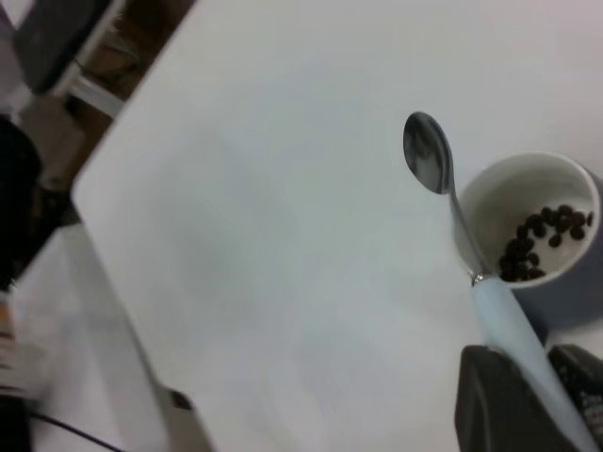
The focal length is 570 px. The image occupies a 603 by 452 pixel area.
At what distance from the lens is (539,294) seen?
290 mm

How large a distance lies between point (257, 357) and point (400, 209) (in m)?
0.183

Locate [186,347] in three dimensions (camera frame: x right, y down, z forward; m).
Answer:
(-0.111, 0.117, 0.575)

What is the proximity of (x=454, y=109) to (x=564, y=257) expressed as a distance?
0.511 feet

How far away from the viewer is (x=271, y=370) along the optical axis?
49.5cm

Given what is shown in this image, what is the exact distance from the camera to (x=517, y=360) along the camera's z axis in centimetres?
12.2

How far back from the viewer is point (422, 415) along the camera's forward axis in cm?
39.6

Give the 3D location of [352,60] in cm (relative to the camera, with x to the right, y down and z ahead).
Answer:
(5.3, -16.2, 54.6)

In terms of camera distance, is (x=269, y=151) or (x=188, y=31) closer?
(x=269, y=151)

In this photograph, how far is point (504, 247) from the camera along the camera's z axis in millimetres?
373

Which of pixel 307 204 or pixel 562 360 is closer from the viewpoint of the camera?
pixel 562 360

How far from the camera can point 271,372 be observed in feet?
1.622

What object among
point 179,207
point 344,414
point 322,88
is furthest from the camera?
point 179,207

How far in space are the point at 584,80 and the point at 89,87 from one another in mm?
1098

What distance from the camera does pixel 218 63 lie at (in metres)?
0.695

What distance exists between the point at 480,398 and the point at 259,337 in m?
0.422

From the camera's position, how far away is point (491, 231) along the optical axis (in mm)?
353
